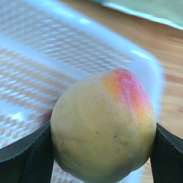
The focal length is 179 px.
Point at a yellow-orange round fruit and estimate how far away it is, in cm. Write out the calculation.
Pixel: (100, 119)
Edges: (89, 76), (116, 182)
Size in pixels = √((116 - 89)² + (182 - 76)²) = 109 px
True size ≈ 7.0 cm
Depth = focal length · true size / size in pixels = 179 · 7.0 / 109 = 11.5 cm
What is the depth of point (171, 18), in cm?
32.7
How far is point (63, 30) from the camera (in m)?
0.230
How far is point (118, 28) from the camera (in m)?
0.350
